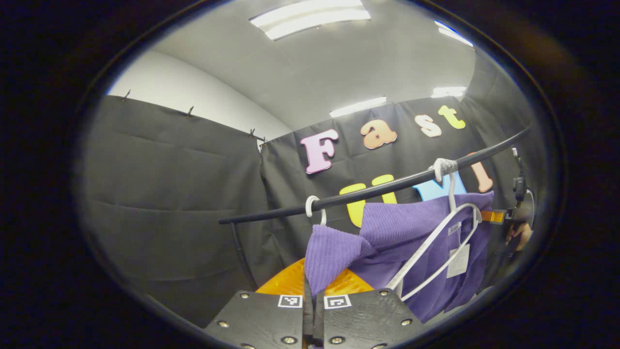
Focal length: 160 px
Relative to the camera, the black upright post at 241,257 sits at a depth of 29.6 cm.
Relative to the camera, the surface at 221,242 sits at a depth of 64.6 cm.
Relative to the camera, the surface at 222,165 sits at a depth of 86.9 cm.
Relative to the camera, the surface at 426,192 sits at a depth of 64.4 cm.
